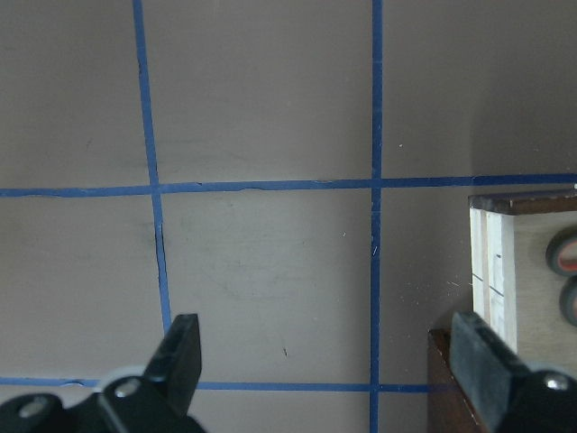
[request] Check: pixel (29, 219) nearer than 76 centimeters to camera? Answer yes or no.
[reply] yes
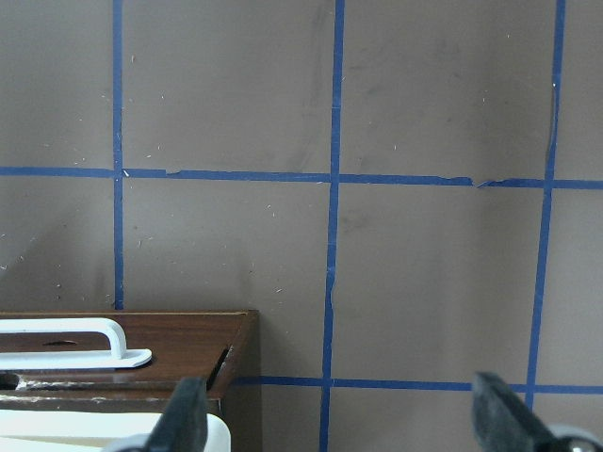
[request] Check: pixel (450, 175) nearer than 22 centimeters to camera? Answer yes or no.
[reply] no
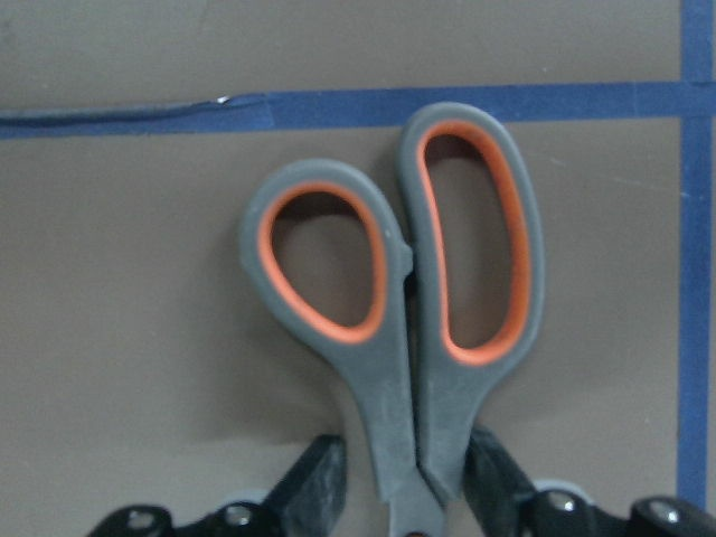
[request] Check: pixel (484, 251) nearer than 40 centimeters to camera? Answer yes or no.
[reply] yes
